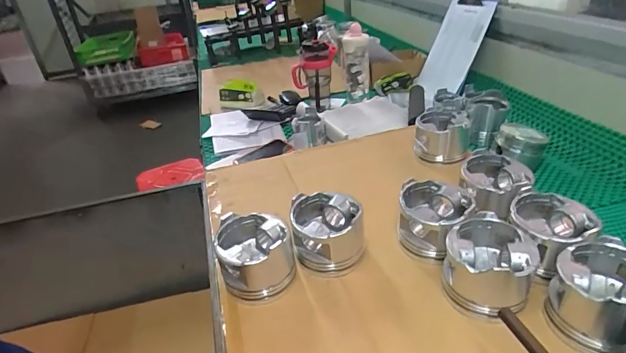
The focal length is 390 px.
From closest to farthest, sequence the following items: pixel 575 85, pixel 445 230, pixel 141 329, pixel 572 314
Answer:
pixel 572 314
pixel 445 230
pixel 575 85
pixel 141 329

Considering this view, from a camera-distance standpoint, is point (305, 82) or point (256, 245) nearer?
point (256, 245)

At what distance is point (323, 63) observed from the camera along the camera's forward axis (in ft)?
4.158

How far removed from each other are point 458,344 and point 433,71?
3.572ft

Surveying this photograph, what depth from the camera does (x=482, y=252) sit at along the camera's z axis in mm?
536

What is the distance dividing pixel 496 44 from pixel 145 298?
1455 millimetres

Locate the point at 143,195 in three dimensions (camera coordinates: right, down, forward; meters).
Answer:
(-0.519, 0.059, 1.202)

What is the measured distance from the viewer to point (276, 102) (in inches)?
55.45

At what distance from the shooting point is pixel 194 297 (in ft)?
4.487

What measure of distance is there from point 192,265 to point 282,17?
1.549 metres

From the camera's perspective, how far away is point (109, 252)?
51.66 inches

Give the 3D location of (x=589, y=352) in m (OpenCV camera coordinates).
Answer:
(0.302, 0.193, 0.431)

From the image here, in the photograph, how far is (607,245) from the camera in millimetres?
460

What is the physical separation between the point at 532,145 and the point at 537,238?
18.30 inches

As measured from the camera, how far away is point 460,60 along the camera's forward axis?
1.271 m

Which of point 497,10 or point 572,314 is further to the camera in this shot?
point 497,10

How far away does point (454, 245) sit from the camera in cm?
48.4

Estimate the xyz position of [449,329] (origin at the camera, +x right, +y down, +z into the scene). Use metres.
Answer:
(0.165, 0.184, 0.475)

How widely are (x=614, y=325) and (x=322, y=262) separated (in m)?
0.333

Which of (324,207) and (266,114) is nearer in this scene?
(324,207)

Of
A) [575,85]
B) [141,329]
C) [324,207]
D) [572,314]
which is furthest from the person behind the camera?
[141,329]

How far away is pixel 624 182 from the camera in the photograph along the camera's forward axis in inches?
33.57

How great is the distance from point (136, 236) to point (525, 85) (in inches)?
52.97
